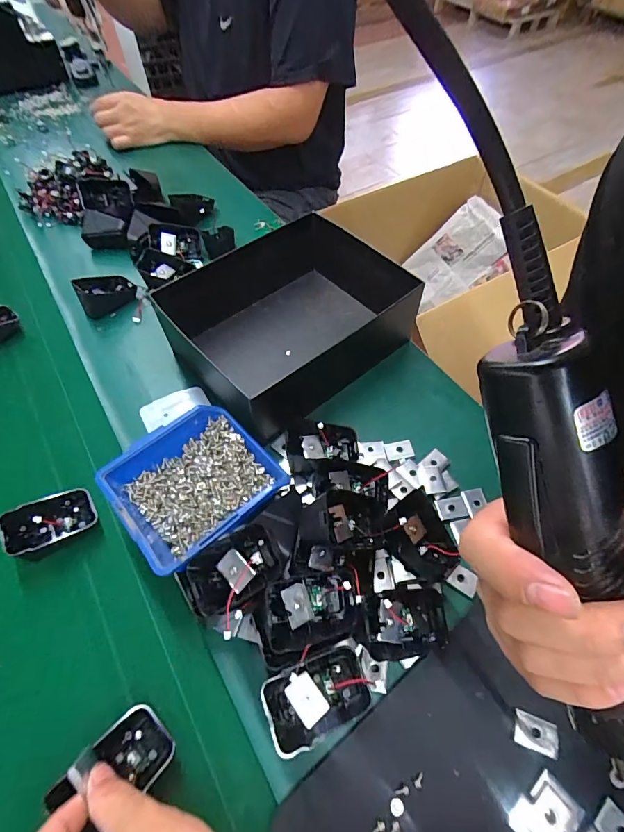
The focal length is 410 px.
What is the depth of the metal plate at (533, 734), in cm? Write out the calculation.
Edge pixels: (516, 709), (557, 759)
Real span ~ 4.4 cm
Span in pixels = sqrt((557 - 516)**2 + (759 - 709)**2) = 65 px
Distance = focal length * real span / span in pixels = 410 * 4.4 / 65 = 27.8 cm
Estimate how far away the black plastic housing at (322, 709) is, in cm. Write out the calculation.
Edge pixels: (268, 724), (365, 678)
Real span ~ 7.4 cm
Span in pixels = sqrt((365 - 268)**2 + (724 - 678)**2) = 107 px
Distance = focal length * real span / span in pixels = 410 * 7.4 / 107 = 28.4 cm
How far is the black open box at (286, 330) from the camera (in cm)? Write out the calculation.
Edge pixels: (193, 381), (378, 251)
Real span ~ 25.9 cm
Span in pixels = sqrt((378 - 193)**2 + (381 - 251)**2) = 226 px
Distance = focal length * real span / span in pixels = 410 * 25.9 / 226 = 47.0 cm
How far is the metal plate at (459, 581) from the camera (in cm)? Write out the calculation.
Edge pixels: (449, 575), (475, 594)
Real span ~ 2.7 cm
Span in pixels = sqrt((475 - 449)**2 + (594 - 575)**2) = 32 px
Distance = focal length * real span / span in pixels = 410 * 2.7 / 32 = 34.6 cm
